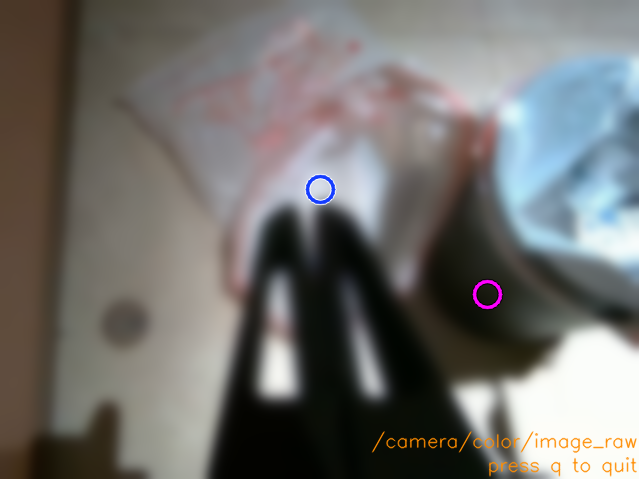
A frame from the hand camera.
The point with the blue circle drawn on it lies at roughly 81.2 centimetres from the camera.
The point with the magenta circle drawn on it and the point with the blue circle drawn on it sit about 27.1 centimetres from each other.
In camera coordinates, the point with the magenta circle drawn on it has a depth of 65.5 centimetres.
